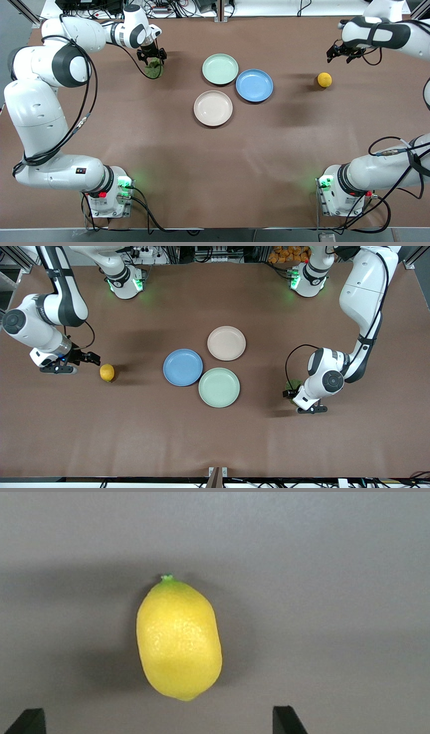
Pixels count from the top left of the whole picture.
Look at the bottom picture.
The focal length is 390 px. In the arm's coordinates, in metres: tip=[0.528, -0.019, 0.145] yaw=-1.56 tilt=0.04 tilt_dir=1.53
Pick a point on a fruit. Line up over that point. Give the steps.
Fruit: pixel (180, 640)
Where the gripper would land: (173, 647)
Offset right in the picture: about 0.004 m
Offset up in the picture: about 0.005 m
Picture right, in the arm's axes = (cos(yaw), sin(yaw)) = (cos(-1.56), sin(-1.56)) = (0.011, -1.000)
Picture up, in the arm's axes = (-sin(yaw), cos(yaw)) = (1.000, 0.011)
Move = offset right * picture right + offset up * picture up = 0.004 * (0.011, -1.000) + 0.005 * (1.000, 0.011) = (0.005, -0.004) m
Target = tip + move = (0.528, -0.019) + (0.005, -0.004) = (0.533, -0.023) m
Distance to move = sqrt(0.005^2 + (-0.004)^2) = 0.006 m
Lined up already (within 0.02 m)? 0.006 < 0.02, so yes
